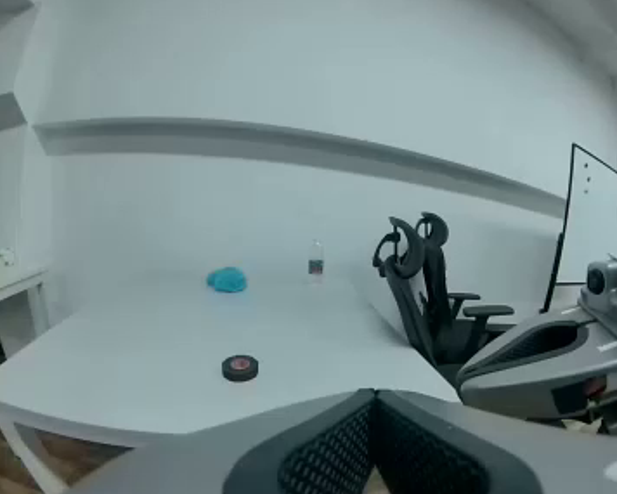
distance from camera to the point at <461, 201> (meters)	1.6
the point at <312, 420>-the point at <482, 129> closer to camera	point at <312, 420>
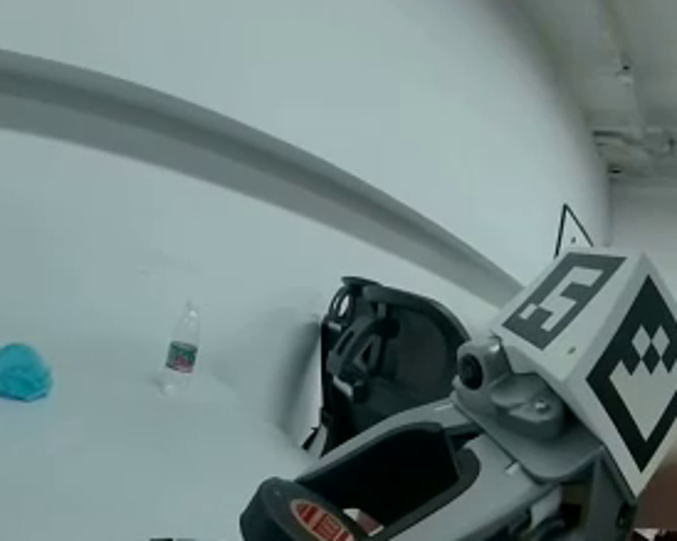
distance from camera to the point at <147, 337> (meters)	1.0
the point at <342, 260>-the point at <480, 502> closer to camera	point at <480, 502>
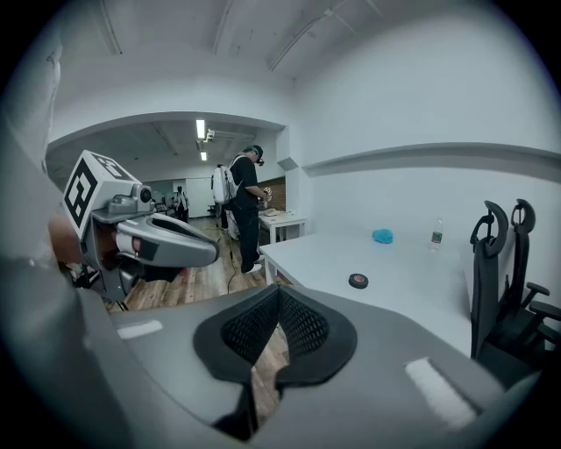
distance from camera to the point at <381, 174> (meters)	1.1
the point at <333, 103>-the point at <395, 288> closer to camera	point at <395, 288>
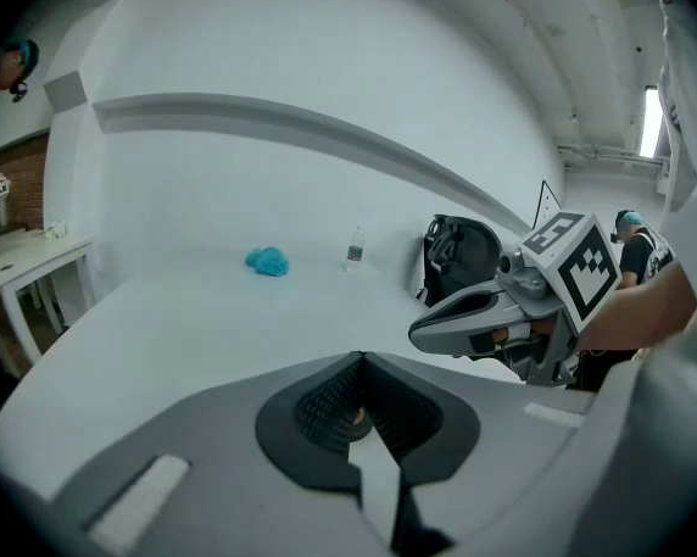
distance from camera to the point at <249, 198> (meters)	0.9
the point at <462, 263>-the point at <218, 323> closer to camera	point at <218, 323>
